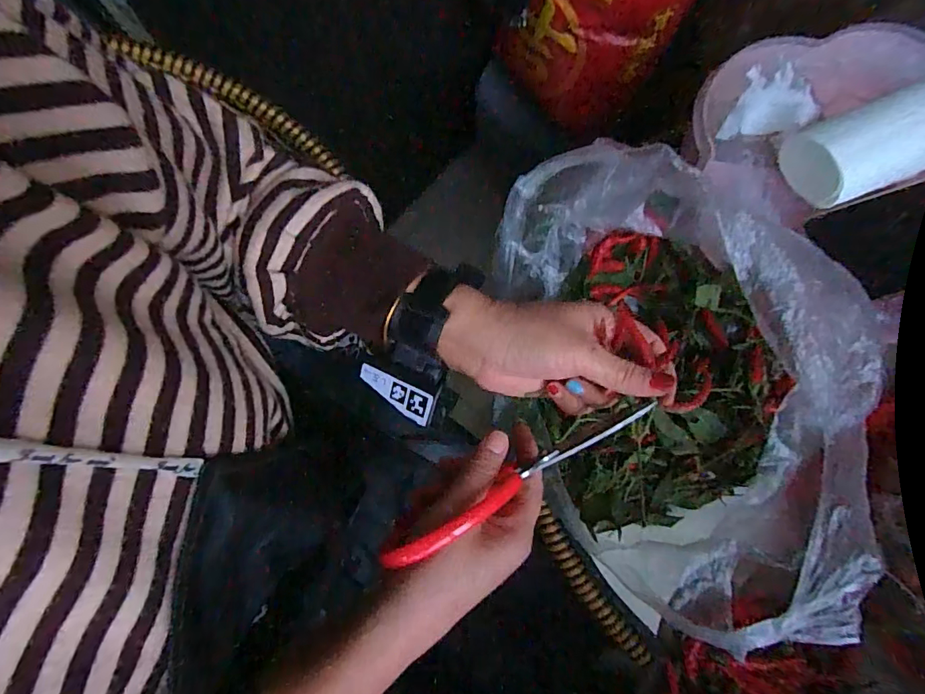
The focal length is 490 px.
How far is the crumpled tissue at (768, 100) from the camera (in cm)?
39.0
